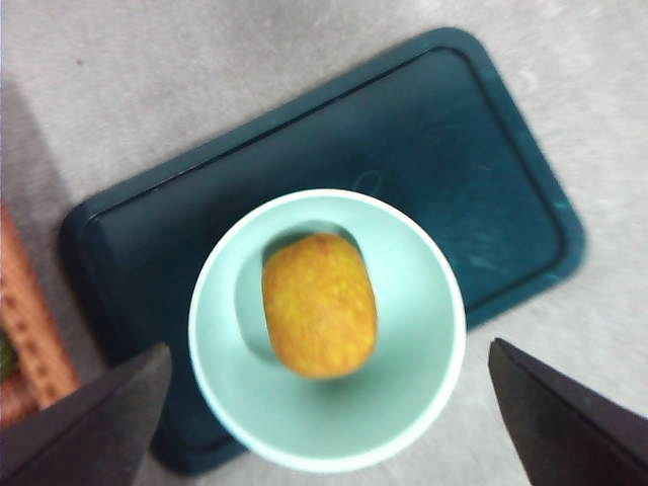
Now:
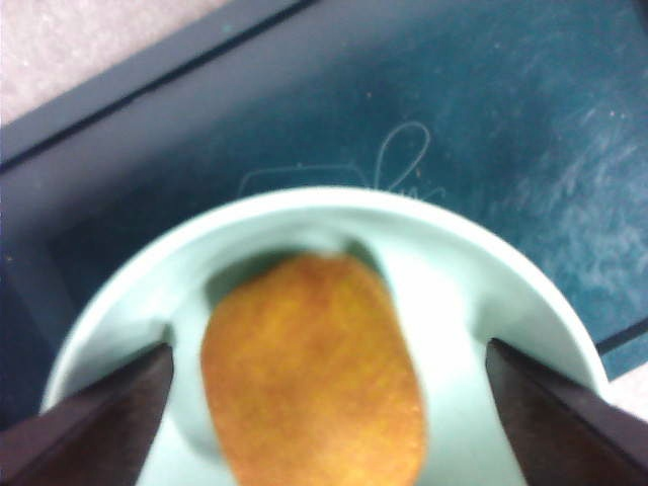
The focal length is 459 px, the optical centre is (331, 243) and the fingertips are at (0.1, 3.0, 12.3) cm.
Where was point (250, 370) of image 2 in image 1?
[288, 281]
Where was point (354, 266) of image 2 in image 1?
[342, 240]
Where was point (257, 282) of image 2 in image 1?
[289, 242]
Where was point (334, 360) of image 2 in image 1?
[329, 279]
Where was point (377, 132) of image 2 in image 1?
[353, 174]
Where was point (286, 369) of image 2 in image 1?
[305, 282]
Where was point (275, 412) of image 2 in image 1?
[298, 302]
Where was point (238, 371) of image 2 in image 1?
[282, 281]
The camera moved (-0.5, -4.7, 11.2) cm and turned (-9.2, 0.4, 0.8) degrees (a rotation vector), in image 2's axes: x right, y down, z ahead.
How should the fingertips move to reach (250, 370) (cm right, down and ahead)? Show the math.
In image 1: (288, 281)
Lens distortion: small
Without the rotation = (288, 281) rotated by (9.2, -0.4, -0.8) degrees = (285, 208)
Disparity in y = 208 - 370 = -162 px
Pixels from centre = 208 - 243 = -35 px
Depth = (focal length × move down - pixels from centre × move ahead) / disparity = (459 × (-4.7) - (-35) × 11.2) / (-162) = (-2157.3 - (-392)) / (-162) = -1765.3 / (-162) = 10.9 cm
Right of the camera = (x - centre x) × depth / focal length = (250 - 331) × 10.9 / 459 = -1.9 cm
Down from the camera = (y - centre y) × depth / focal length = (370 - 243) × 10.9 / 459 = 3.0 cm
From the fingertips = (right, down, depth) - fingertips = (-1.9, 3.0, 10.9) - (0.1, 3.0, 12.3) = (-2.0, 0.0, -1.4) cm
Between the fingers? maybe
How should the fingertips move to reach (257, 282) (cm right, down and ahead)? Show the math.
In image 1: (289, 242)
Lens distortion: small
Without the rotation = (289, 242) rotated by (9.2, -0.4, -0.8) degrees = (285, 168)
Disparity in y = 168 - 282 = -114 px
Pixels from centre = 168 - 243 = -75 px
Depth = (focal length × move down - pixels from centre × move ahead) / disparity = (459 × (-4.7) - (-75) × 11.2) / (-114) = (-2157.3 - (-840)) / (-114) = -1317.3 / (-114) = 11.6 cm
Right of the camera = (x - centre x) × depth / focal length = (257 - 331) × 11.6 / 459 = -1.9 cm
Down from the camera = (y - centre y) × depth / focal length = (282 - 243) × 11.6 / 459 = 1.0 cm
From the fingertips = (right, down, depth) - fingertips = (-1.9, 1.0, 11.6) - (0.1, 3.0, 12.3) = (-2.0, -2.0, -0.7) cm
Between the fingers? no
